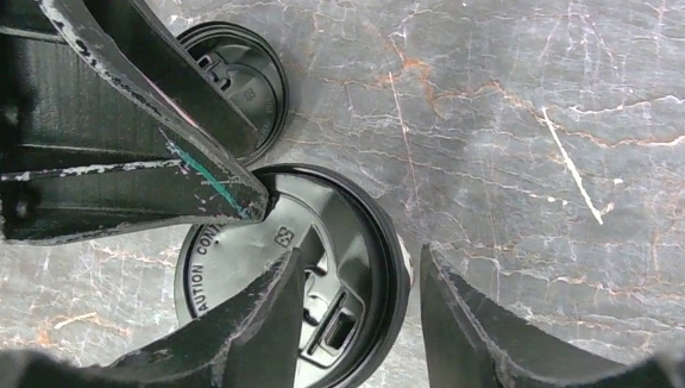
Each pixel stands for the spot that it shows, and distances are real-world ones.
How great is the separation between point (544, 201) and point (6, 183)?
0.238 meters

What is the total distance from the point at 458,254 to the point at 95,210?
0.186 meters

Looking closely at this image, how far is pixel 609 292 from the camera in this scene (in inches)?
10.16

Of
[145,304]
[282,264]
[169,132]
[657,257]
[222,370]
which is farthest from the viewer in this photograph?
[145,304]

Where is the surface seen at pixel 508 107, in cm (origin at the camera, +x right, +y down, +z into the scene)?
(9.2, -4.8, 28.3)

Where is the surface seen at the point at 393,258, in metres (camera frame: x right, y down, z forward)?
(0.018, 0.023, 0.181)

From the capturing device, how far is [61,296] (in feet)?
1.173

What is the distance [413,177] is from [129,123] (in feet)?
0.573

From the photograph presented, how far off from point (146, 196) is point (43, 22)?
59mm

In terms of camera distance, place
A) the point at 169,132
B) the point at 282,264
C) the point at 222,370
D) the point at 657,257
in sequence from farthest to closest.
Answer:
1. the point at 657,257
2. the point at 169,132
3. the point at 282,264
4. the point at 222,370

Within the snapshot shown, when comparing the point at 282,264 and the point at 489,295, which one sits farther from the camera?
the point at 489,295

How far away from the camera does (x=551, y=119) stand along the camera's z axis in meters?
0.275

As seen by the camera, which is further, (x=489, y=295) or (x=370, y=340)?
(x=489, y=295)

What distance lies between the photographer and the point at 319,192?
18.4 cm

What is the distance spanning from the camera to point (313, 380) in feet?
0.582

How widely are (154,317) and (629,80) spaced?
0.315 m

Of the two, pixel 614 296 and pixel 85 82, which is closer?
pixel 85 82

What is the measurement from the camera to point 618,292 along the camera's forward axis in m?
0.257

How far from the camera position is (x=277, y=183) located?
7.40 inches

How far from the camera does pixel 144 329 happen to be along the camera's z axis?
33.6 cm

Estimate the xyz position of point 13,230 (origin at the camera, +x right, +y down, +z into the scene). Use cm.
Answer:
(-9.5, 1.1, 15.2)

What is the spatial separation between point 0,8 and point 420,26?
22.4 centimetres

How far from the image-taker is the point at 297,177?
18.7 cm
